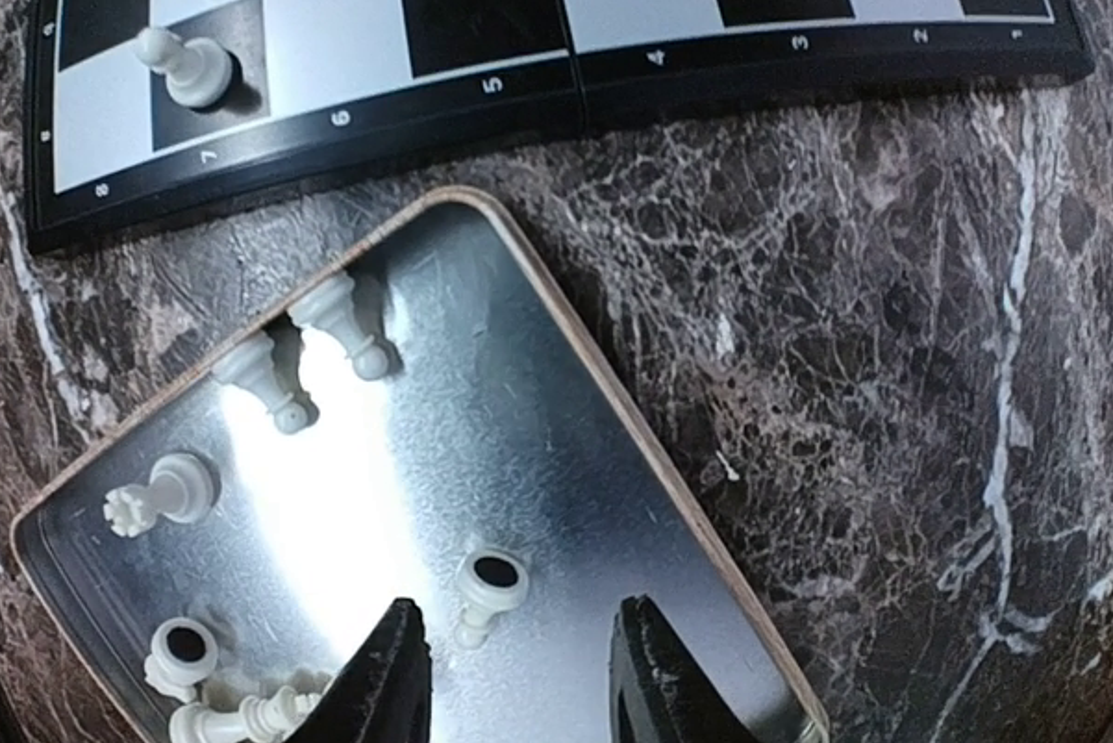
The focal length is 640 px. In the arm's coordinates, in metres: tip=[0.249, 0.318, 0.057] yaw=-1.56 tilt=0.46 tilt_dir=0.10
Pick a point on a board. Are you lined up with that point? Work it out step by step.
Board: at (410, 8)
Going straight down, the gripper lands at: (529, 539)
Gap right in the image ≈ -0.023 m
Gap up in the image ≈ 0.114 m
Image right, in the arm's axes = (cos(yaw), sin(yaw)) = (cos(-1.56), sin(-1.56)) = (0.011, -1.000)
Image up, in the arm's axes = (-sin(yaw), cos(yaw)) = (1.000, 0.011)
Move = gap right * image right + gap up * image up = -0.023 * (0.011, -1.000) + 0.114 * (1.000, 0.011) = (0.114, 0.024) m
Target = tip + move = (0.249, 0.318) + (0.114, 0.024) = (0.363, 0.342) m
Distance to move = sqrt(0.114^2 + 0.024^2) = 0.116 m
Lined up (within 0.02 m)? 0.116 >= 0.02, so no
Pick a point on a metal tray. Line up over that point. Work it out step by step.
Metal tray: at (504, 438)
Going straight down, the gripper lands at: (529, 539)
Gap right in the image ≈ -0.006 m
Gap up in the image ≈ 0.023 m
Image right, in the arm's axes = (cos(yaw), sin(yaw)) = (cos(-1.56), sin(-1.56)) = (0.011, -1.000)
Image up, in the arm's axes = (-sin(yaw), cos(yaw)) = (1.000, 0.011)
Move = gap right * image right + gap up * image up = -0.006 * (0.011, -1.000) + 0.023 * (1.000, 0.011) = (0.023, 0.006) m
Target = tip + move = (0.249, 0.318) + (0.023, 0.006) = (0.272, 0.324) m
Distance to move = sqrt(0.023^2 + 0.006^2) = 0.024 m
Lined up already (within 0.02 m)? 0.024 >= 0.02, so no
